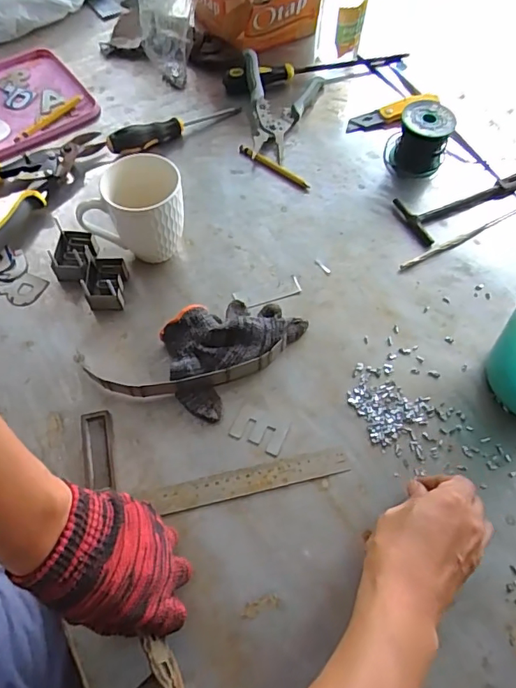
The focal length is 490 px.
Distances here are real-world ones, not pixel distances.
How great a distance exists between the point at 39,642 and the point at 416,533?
12.91 inches

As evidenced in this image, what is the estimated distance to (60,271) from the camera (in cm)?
56.2

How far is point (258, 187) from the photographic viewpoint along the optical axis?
66.4 cm

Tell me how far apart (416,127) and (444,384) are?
340 millimetres

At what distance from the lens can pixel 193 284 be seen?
0.58 meters

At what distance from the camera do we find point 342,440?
0.49 meters

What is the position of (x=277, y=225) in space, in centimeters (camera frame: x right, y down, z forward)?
(2.5, -15.3, 63.2)

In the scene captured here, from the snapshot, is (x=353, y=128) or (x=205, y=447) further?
(x=353, y=128)

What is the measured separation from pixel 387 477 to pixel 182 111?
601 mm

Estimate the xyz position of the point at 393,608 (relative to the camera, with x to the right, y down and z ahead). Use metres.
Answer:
(0.088, 0.171, 0.312)

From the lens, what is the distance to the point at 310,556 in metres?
0.44

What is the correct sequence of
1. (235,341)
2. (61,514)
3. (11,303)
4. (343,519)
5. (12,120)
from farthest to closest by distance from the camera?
(12,120) → (11,303) → (235,341) → (343,519) → (61,514)

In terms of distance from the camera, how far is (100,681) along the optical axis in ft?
1.28

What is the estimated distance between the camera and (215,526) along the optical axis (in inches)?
17.73

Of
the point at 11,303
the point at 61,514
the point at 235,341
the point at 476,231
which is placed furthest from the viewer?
the point at 476,231

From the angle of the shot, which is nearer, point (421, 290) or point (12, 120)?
point (421, 290)

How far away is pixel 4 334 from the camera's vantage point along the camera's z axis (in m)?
0.54

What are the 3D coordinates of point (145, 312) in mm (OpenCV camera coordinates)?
(-131, -37, 564)

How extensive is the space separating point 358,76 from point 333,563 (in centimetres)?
73.7

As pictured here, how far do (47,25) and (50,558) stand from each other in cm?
87.3

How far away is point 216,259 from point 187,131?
0.796ft

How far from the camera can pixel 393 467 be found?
1.572 ft

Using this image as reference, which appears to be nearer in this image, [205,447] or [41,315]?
[205,447]
